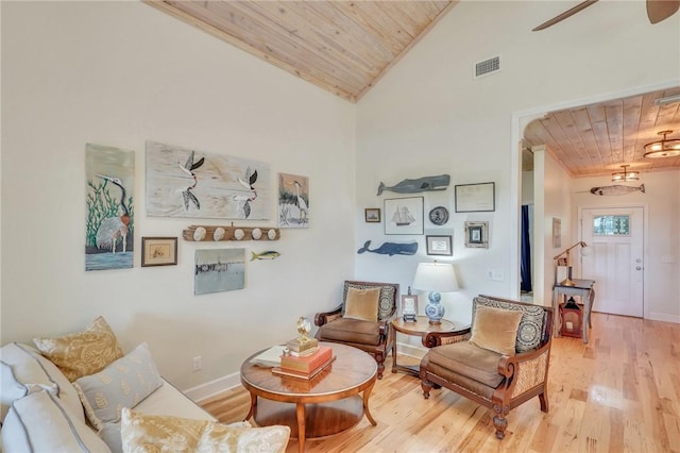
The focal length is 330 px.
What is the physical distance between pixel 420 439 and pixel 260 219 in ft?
7.79

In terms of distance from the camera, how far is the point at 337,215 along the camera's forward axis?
437cm

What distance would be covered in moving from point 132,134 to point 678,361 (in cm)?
617

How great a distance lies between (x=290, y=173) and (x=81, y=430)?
297 cm

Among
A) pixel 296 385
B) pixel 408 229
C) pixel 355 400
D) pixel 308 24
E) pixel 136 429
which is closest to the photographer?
pixel 136 429

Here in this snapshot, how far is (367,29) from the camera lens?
3.69m

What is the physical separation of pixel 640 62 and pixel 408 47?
2.32 meters

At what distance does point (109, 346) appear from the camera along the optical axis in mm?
2123

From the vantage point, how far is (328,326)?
142 inches

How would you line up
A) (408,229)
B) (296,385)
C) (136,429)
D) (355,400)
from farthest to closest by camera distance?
(408,229) → (355,400) → (296,385) → (136,429)

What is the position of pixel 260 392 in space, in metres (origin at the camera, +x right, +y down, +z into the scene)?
(-0.50, 1.06, 2.12)

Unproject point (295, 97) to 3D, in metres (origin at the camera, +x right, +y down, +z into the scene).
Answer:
(-0.51, -1.50, 3.87)

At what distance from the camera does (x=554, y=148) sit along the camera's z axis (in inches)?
192

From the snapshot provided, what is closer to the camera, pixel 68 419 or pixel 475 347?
pixel 68 419

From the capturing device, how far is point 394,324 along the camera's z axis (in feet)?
11.4

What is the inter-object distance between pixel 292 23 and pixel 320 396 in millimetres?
3323

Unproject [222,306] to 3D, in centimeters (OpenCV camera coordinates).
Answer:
(-111, 76, 314)

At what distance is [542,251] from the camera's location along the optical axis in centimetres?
468

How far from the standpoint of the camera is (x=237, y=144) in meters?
3.26

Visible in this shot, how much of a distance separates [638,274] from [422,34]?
5.86 m

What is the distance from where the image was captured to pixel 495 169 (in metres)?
3.48

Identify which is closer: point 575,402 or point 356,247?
point 575,402

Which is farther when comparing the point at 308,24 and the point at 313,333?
the point at 313,333
